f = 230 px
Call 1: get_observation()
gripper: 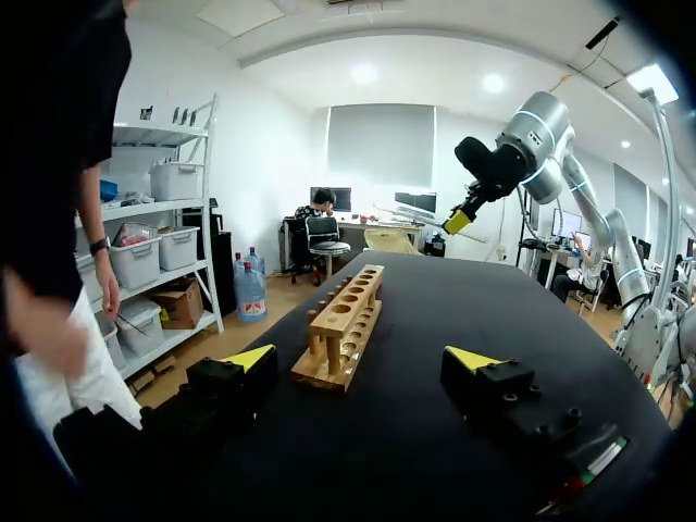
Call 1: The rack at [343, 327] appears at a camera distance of 0.21 metres.
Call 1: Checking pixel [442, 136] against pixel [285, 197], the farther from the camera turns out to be pixel [285, 197].
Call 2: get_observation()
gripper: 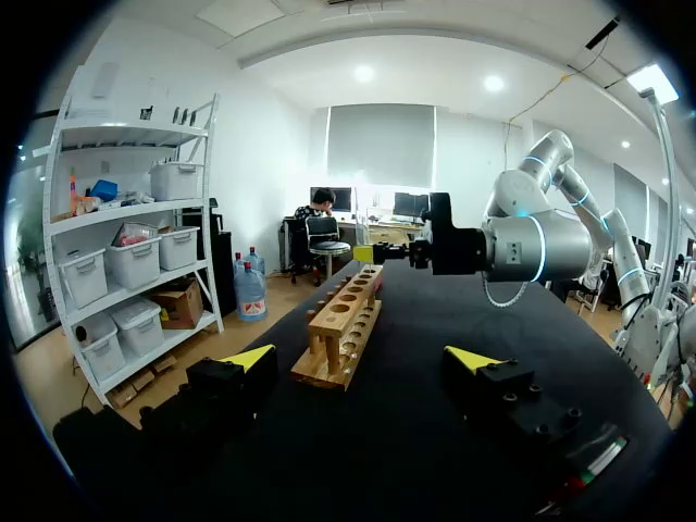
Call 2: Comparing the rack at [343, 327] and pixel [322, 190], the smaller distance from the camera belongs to the rack at [343, 327].
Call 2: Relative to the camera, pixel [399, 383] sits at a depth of 0.24 metres.
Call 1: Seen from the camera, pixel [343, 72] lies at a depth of 1.74 metres.
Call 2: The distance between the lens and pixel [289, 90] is 2.11 metres.
